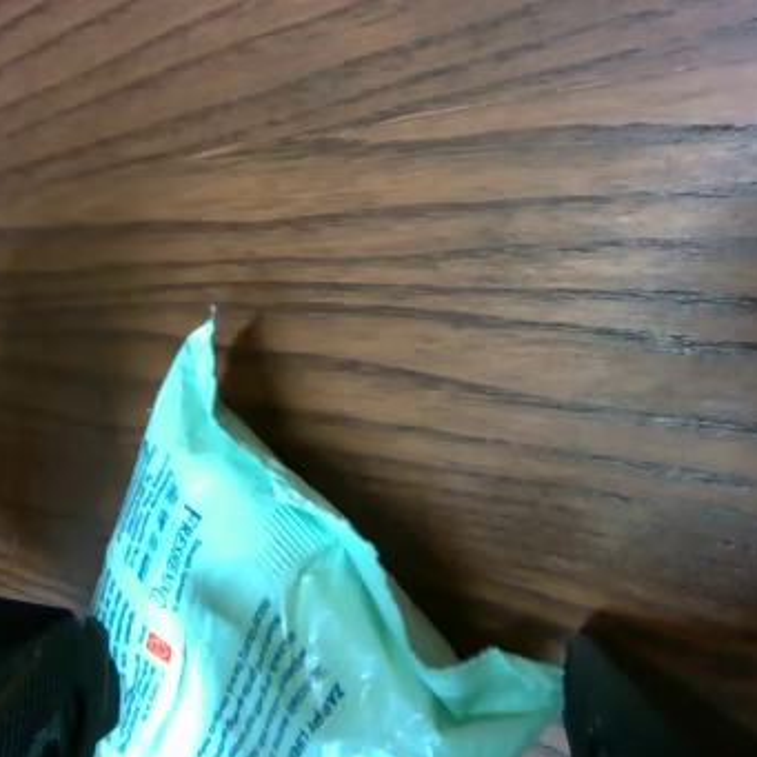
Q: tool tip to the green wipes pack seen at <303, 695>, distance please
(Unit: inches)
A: ~0.3 in
